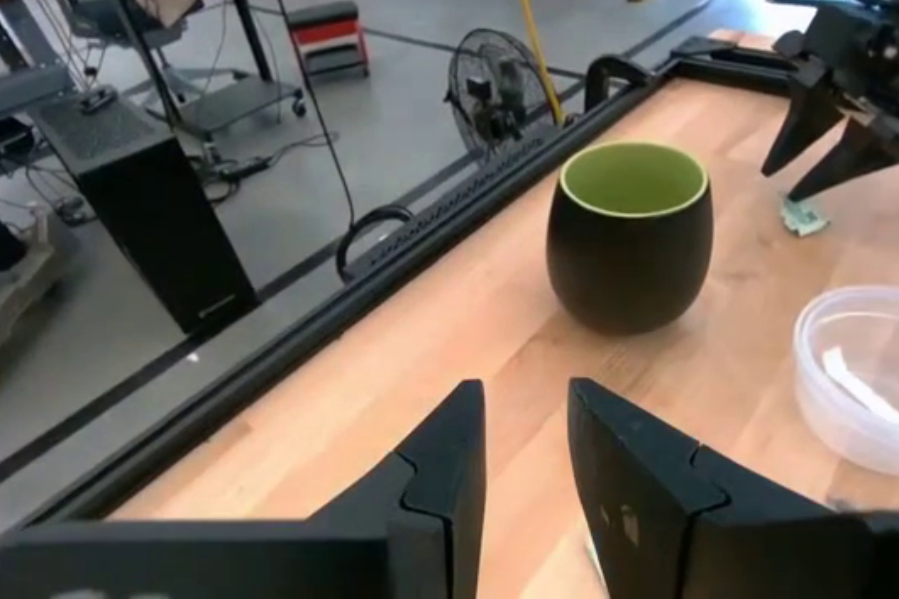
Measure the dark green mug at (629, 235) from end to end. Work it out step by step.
Real span ≈ 12.2 cm
Opposite edges: (629, 142), (629, 332)
Span in pixels = 332 - 142 = 190 px
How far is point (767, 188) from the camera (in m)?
0.490
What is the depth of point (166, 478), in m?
0.325
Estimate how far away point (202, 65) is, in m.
3.138
